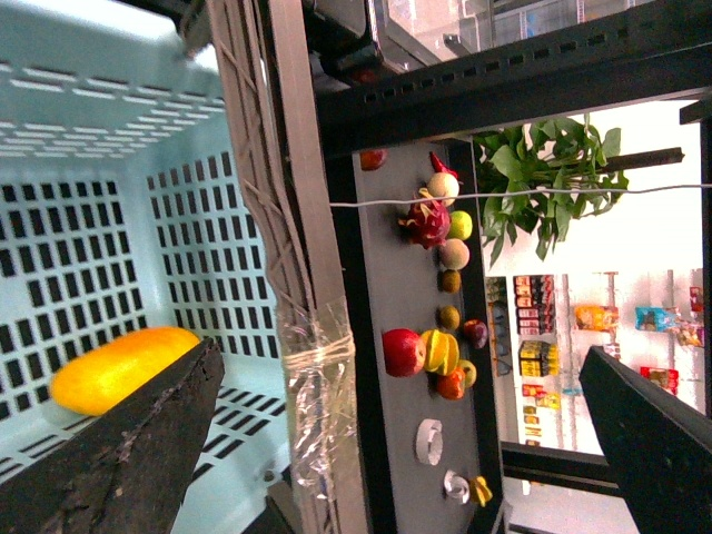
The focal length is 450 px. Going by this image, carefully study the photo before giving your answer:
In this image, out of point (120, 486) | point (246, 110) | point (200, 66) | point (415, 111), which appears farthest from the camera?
point (415, 111)

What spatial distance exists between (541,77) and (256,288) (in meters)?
0.374

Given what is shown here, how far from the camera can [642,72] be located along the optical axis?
44.2cm

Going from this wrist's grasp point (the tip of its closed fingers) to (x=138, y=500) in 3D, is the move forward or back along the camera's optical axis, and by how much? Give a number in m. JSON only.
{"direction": "back", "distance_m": 0.032}

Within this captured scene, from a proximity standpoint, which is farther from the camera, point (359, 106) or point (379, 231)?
point (379, 231)

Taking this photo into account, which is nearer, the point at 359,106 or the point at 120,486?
the point at 120,486

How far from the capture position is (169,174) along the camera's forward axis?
1.308ft

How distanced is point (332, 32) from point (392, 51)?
0.416 feet

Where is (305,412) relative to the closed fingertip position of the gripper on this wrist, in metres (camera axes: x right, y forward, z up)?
(-0.027, 0.048, -0.029)

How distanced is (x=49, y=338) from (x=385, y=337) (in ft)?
2.000

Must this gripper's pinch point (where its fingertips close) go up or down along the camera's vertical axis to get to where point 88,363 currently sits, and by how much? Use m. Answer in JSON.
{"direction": "down", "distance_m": 0.054}

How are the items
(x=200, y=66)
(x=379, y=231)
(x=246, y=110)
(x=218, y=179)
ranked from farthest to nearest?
1. (x=379, y=231)
2. (x=218, y=179)
3. (x=200, y=66)
4. (x=246, y=110)

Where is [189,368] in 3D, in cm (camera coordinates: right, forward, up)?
(-3.2, 8.5, -1.8)

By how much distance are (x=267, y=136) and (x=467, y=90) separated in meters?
0.436

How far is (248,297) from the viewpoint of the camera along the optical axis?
1.303 ft

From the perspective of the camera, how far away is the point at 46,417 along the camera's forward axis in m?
0.351

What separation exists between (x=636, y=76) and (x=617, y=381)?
480 millimetres

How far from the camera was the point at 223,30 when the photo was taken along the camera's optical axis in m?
0.132

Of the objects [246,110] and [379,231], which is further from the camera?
[379,231]

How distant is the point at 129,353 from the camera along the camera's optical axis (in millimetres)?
368

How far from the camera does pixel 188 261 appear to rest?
41.5 cm

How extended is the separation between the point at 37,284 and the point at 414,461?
86.1cm

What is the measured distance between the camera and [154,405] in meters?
0.074

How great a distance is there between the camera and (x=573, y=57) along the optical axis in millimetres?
446

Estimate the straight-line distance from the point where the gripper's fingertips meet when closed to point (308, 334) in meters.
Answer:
0.053

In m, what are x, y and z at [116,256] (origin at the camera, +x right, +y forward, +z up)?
(-0.220, 0.406, 0.015)

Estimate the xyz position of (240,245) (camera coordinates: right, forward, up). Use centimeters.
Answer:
(-10.0, 38.6, 2.4)
